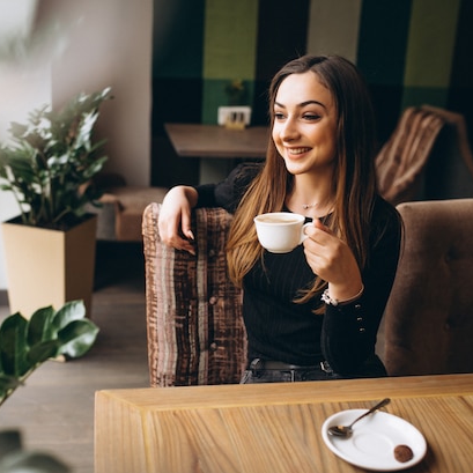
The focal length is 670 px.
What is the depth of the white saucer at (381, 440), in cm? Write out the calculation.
Edge pixels: (321, 436), (427, 445)
True span across the view ≈ 17.1 cm
Apparent span = √((427 - 321)² + (445 - 436)²) = 106 px
Distance from the camera = focal length · true span / apparent span = 670 · 17.1 / 106 = 108.1 cm
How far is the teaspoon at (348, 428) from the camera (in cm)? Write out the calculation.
Edge pixels: (328, 433), (390, 401)
True span across the view ≈ 11.3 cm
Apparent span = √((390 - 328)² + (433 - 401)²) = 70 px
Distance from the camera = focal length · true span / apparent span = 670 · 11.3 / 70 = 108.2 cm
